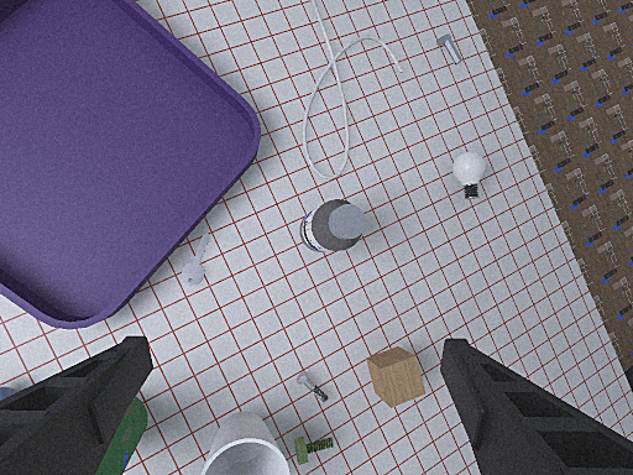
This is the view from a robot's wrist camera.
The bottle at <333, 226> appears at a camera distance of 30 centimeters.
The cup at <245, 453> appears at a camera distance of 36 centimeters.
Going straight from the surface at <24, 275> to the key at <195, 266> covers 15 centimeters.
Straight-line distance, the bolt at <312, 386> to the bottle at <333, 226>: 19 centimeters.
